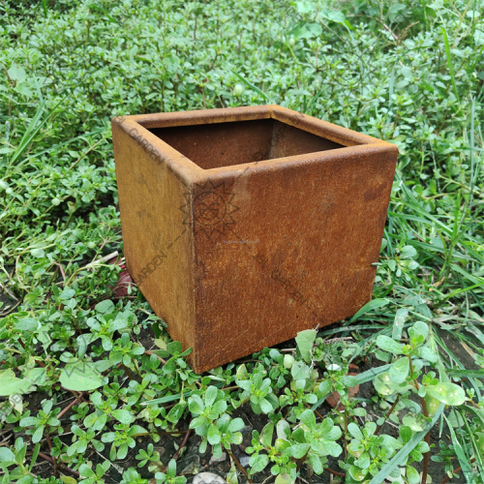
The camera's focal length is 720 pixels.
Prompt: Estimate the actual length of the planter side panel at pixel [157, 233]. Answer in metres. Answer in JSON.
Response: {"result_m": 0.21}

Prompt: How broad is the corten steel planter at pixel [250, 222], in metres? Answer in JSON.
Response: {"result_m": 0.22}

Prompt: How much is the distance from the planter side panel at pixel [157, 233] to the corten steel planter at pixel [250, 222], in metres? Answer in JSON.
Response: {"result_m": 0.10}

